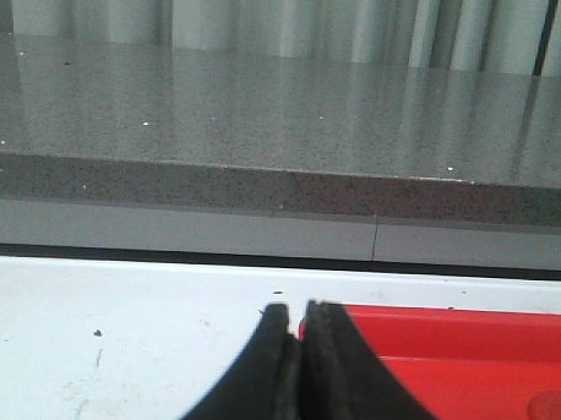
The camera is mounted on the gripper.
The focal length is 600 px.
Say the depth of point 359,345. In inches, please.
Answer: Roughly 3.9 inches.
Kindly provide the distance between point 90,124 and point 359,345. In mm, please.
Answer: ~552 millimetres
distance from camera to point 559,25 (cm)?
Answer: Depth: 108.8 centimetres.
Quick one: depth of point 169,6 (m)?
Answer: Its depth is about 1.117 metres.
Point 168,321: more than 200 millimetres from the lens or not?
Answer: yep
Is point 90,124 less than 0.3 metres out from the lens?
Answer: nope
